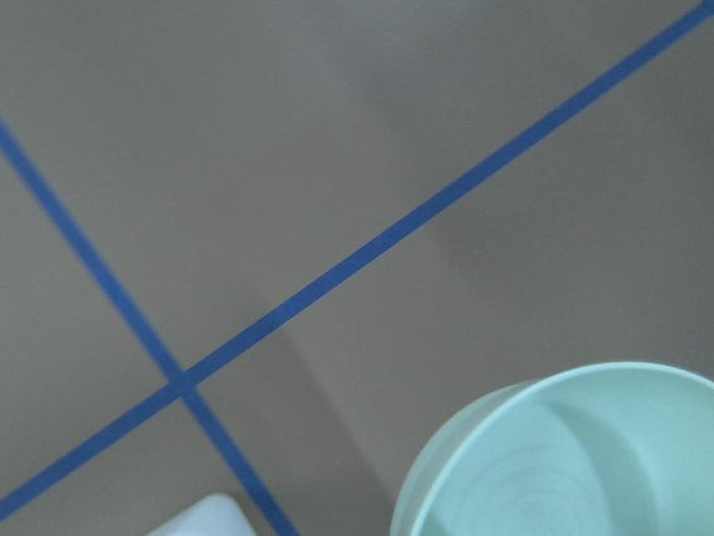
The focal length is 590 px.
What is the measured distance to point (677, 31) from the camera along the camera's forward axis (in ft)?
1.195

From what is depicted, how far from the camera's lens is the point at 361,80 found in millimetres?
348

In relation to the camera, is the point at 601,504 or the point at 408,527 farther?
the point at 601,504

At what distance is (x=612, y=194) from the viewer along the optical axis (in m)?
0.351

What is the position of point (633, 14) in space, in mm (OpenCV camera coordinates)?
(169, -155, 363)

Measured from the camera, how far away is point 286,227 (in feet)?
1.103

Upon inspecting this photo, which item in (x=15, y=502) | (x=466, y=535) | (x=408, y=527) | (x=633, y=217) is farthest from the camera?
(x=633, y=217)

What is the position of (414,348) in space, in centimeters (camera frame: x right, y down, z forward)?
(3.3, 4.6, 33.4)

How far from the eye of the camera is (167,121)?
1.108 feet

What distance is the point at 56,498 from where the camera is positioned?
0.314 metres

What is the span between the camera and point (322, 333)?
33.1cm

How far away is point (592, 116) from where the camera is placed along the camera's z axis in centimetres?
35.5

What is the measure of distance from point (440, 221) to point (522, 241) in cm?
5.0

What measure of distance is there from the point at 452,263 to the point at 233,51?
0.177 m

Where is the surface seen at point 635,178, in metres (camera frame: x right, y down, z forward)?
(0.166, -0.053, 0.353)

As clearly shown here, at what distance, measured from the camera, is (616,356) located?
34.1cm

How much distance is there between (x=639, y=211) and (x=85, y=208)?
12.58 inches

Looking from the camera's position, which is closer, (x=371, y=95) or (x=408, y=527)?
(x=408, y=527)

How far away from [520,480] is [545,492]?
1.0cm

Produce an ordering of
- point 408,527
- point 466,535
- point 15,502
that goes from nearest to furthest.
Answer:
1. point 408,527
2. point 466,535
3. point 15,502

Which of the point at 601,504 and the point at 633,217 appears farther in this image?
the point at 633,217

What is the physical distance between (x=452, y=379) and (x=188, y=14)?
0.852ft

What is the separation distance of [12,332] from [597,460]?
29.8cm
